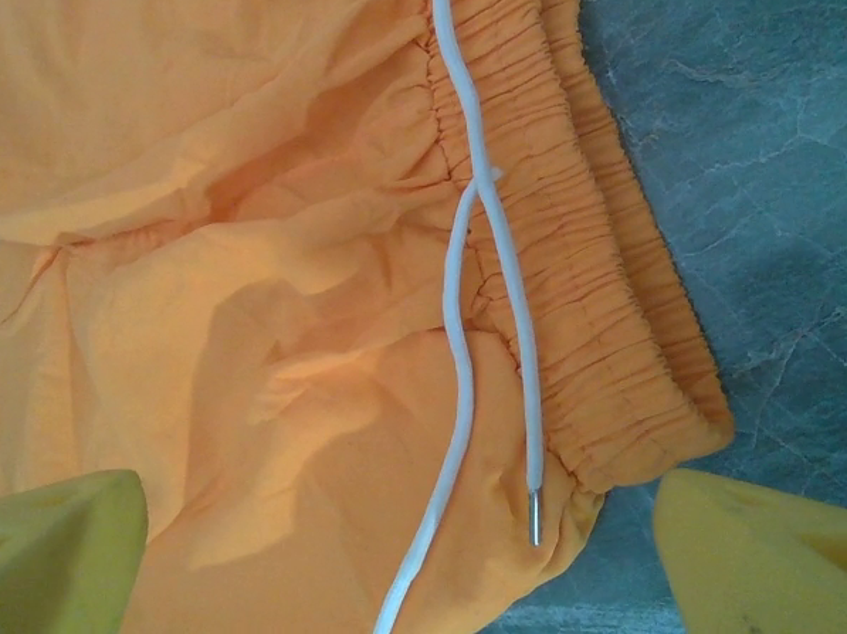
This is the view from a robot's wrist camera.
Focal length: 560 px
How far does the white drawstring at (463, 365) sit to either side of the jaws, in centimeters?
Should be 1.9 centimeters to the right.
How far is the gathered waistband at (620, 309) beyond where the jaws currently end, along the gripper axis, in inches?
About 2.3 inches, forward only.
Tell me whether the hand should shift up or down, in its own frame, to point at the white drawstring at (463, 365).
Shift down.
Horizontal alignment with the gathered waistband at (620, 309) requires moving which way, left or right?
I'm going with right.
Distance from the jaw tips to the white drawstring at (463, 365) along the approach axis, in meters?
Looks like 0.074 meters.
